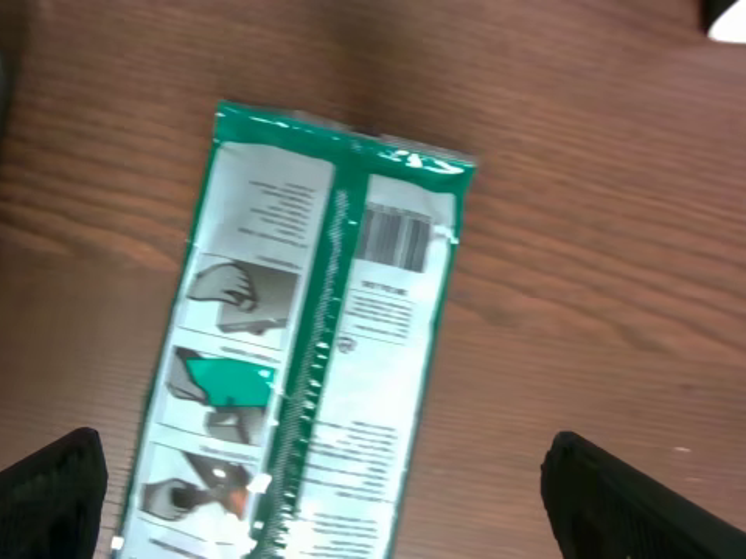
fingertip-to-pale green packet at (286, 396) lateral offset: 1.9 cm to the left
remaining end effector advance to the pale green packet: 12.6 cm
